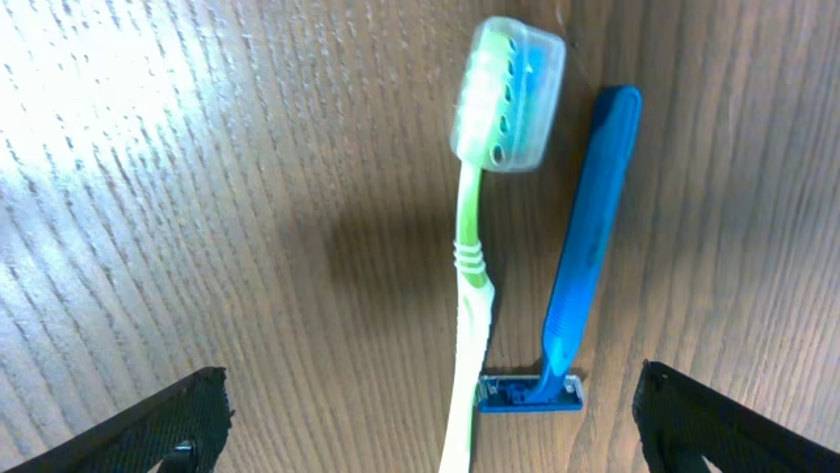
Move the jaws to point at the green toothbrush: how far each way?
Right: 24 mm / up: 67 mm
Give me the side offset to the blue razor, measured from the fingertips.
Right: 44 mm
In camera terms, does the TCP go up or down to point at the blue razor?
Down
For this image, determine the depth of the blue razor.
Around 147 mm
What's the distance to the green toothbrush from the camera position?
Around 105 mm
